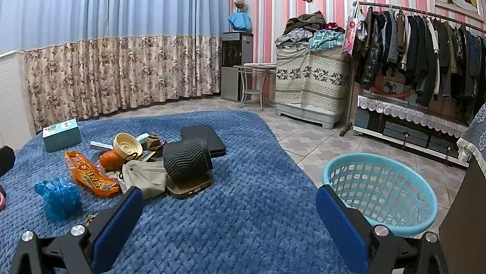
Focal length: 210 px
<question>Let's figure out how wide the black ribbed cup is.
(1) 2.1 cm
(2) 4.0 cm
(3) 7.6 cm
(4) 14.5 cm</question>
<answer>3</answer>
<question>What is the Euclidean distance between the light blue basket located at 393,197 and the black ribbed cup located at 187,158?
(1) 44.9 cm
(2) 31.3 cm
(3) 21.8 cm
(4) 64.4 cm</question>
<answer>1</answer>
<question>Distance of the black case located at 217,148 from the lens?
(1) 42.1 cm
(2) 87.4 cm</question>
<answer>1</answer>
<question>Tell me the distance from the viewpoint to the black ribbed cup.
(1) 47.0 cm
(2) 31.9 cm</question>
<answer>2</answer>
